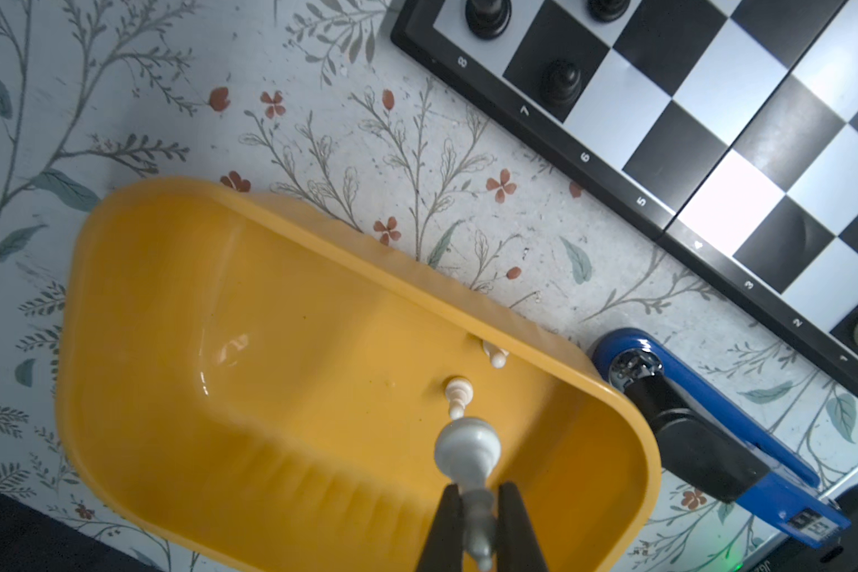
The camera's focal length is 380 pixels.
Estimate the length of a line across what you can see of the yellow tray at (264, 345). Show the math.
Real size ≈ 24.5 cm
Edges: (67, 296), (627, 544)
Apparent size = √((627 − 67)² + (544 − 296)²) = 612 px
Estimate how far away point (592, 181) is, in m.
0.166
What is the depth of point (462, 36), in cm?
15.1
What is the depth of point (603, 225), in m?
0.187
